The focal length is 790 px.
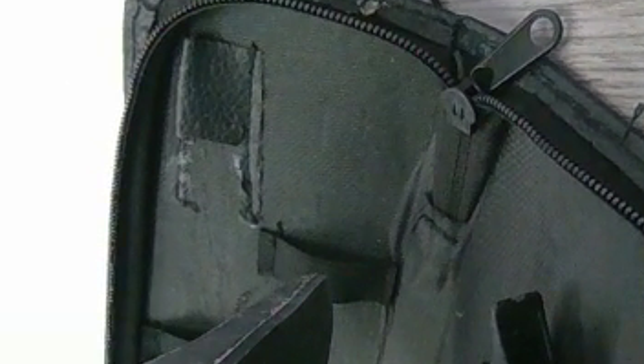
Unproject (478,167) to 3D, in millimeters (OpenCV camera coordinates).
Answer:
(38, -4, 191)

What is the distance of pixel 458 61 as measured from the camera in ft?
0.613

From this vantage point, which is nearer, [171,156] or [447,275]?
[447,275]

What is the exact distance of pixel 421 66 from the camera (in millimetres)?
192

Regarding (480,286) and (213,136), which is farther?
(213,136)

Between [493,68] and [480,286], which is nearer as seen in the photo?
[493,68]

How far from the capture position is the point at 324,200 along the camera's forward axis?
226 mm

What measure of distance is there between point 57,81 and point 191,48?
557 millimetres

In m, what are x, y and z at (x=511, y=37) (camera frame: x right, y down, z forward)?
(0.044, -0.033, 0.179)

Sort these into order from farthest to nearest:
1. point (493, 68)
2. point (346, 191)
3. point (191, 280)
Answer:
1. point (191, 280)
2. point (346, 191)
3. point (493, 68)

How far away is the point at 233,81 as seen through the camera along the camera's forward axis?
0.217m

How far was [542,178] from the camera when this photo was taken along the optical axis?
173mm

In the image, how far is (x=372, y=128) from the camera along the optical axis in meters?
0.208

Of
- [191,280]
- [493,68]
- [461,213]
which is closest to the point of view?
[493,68]

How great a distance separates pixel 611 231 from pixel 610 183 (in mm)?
11

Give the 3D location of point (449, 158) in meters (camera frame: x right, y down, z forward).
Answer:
(0.032, -0.006, 0.197)

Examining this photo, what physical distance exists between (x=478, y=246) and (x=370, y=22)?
61mm

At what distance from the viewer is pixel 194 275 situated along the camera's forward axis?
0.838 ft

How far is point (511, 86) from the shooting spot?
17.6 centimetres

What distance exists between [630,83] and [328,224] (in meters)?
0.101

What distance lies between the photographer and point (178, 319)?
266 millimetres

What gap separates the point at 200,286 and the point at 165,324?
0.022m

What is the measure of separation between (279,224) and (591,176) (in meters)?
0.106
